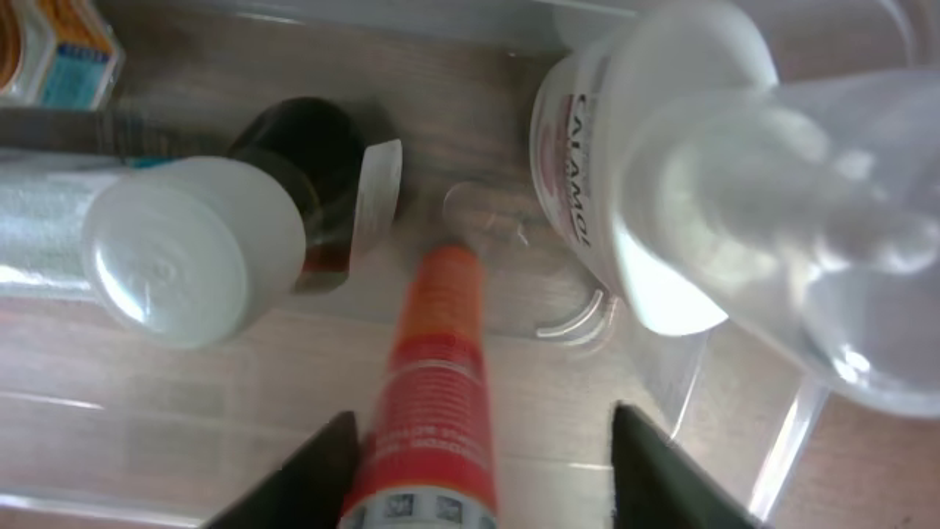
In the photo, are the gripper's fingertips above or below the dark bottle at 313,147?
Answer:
The gripper's fingertips appear below the dark bottle at 313,147 in the photo.
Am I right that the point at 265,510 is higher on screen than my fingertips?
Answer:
No.
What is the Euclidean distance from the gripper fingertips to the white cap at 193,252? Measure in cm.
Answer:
Around 6.0 cm to the white cap at 193,252.
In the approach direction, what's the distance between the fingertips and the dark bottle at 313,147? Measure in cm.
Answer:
3.8 cm from the fingertips.
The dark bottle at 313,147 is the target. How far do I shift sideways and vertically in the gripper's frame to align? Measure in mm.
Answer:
In gripper coordinates, pointing the fingers straight at the dark bottle at 313,147 calls for a shift of 35 mm to the left and 50 mm up.
